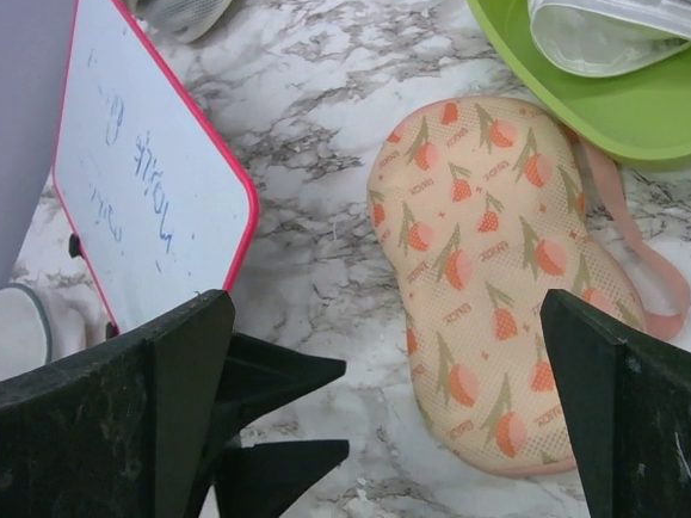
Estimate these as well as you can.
To be placed on the pink strap at 665,326, does the bag at 475,183 have to go down or up in the frame? -> down
With the pink strap at 665,326 as the goal, is the required motion of the bag at 475,183 to the left or to the right in the image? -> right
